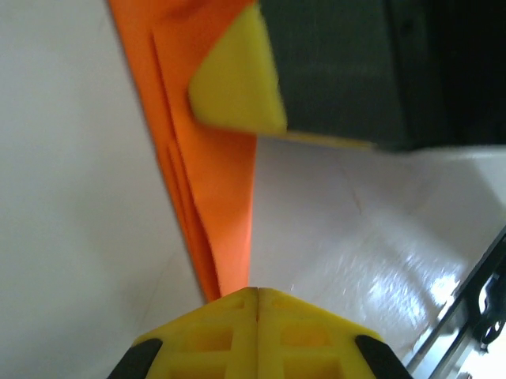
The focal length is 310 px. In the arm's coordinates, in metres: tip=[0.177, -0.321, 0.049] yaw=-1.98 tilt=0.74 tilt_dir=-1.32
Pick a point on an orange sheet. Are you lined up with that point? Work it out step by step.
Orange sheet: at (168, 35)
Where the gripper would land, going straight down: (208, 277)
Error right in the image ~ -0.016 m
Error up in the image ~ 0.089 m
Image right, in the arm's axes = (cos(yaw), sin(yaw)) = (cos(-1.98), sin(-1.98)) = (-0.398, -0.917)
Image up, in the arm's axes = (-sin(yaw), cos(yaw)) = (0.917, -0.398)
Move = error right * image right + error up * image up = -0.016 * (-0.398, -0.917) + 0.089 * (0.917, -0.398) = (0.088, -0.021) m
Target = tip + move = (0.177, -0.321) + (0.088, -0.021) = (0.265, -0.342) m
Distance to move = sqrt(0.088**2 + (-0.021)**2) = 0.090 m
Lined up (within 0.02 m)? 0.090 >= 0.02, so no
